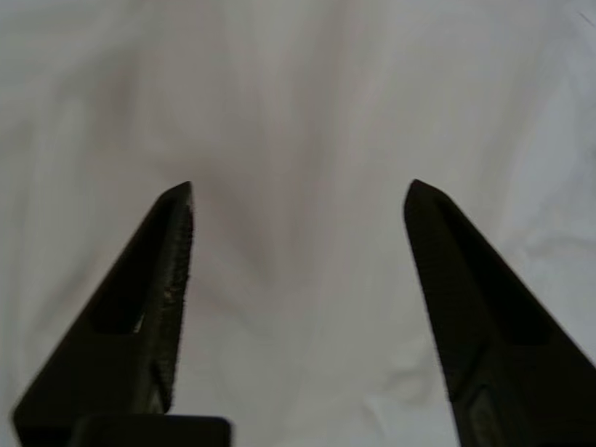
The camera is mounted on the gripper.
Of the two, the spot at pixel [296, 409] and the spot at pixel [585, 329], which is closest to the camera?
The spot at pixel [296, 409].
Is the spot at pixel [280, 440] set back farther from the camera than the spot at pixel [552, 303]? Answer yes or no.
No.
What is the distance between the camera and the spot at pixel [373, 353]?
34.8 cm.
